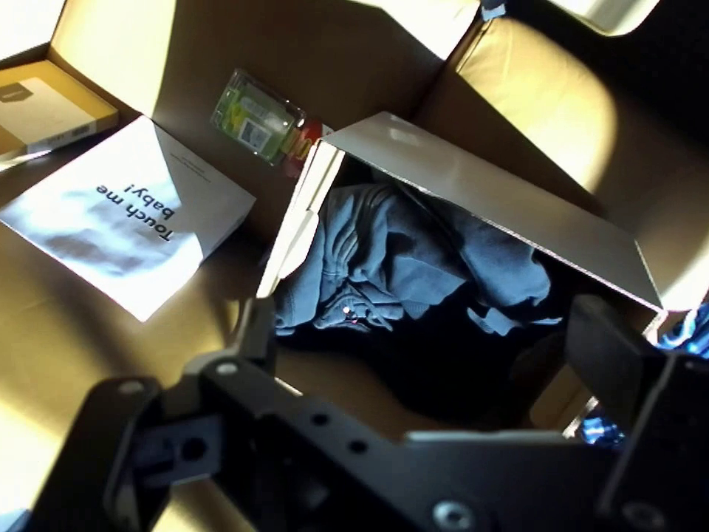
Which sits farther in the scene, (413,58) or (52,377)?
(413,58)

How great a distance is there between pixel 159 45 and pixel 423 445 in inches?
34.33

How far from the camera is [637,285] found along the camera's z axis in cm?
57.9

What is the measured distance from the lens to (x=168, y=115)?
857mm

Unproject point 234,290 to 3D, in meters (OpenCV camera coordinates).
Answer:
(-0.177, 0.035, 0.790)

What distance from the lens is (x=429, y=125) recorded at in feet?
2.728

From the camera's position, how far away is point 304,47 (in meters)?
0.788

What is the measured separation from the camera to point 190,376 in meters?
0.117

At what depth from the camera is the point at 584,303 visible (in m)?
0.156

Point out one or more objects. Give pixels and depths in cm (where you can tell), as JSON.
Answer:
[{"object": "clear plastic package", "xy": [255, 121]}, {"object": "black jersey", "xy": [391, 248], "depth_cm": 68.6}]

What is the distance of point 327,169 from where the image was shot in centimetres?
66.5

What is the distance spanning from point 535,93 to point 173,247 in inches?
21.85

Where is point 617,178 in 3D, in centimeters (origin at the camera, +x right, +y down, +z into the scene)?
(36.7, -12.3, 78.2)

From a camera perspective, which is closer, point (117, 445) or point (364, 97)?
point (117, 445)

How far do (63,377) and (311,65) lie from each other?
537 mm

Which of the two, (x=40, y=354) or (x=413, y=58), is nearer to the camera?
(x=40, y=354)

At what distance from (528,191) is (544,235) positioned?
15.7 centimetres

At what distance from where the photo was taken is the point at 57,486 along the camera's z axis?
80 mm
